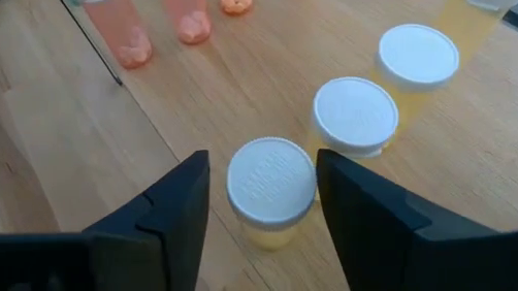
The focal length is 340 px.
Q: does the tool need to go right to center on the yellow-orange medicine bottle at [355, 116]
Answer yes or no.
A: Yes.
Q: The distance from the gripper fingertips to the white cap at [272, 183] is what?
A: Something like 0.4 inches.
